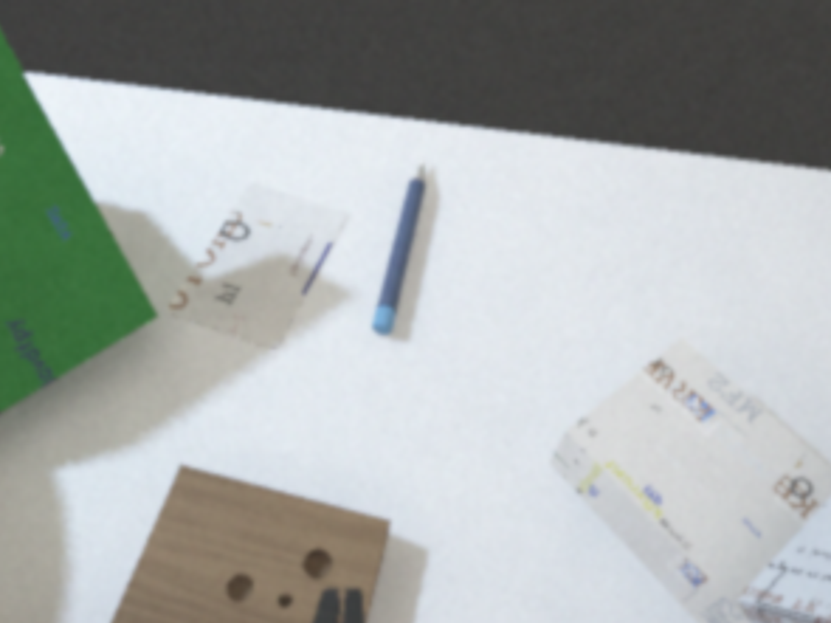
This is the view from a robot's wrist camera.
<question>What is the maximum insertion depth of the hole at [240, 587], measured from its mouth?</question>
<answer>about 0.5 centimetres</answer>
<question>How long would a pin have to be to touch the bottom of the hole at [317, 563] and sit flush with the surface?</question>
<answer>about 0.6 centimetres</answer>
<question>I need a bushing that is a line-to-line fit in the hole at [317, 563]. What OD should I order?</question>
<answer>about 1.0 centimetres</answer>
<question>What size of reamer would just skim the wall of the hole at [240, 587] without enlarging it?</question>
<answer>about 0.9 centimetres</answer>
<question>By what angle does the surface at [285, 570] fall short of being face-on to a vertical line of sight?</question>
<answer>about 0 deg</answer>
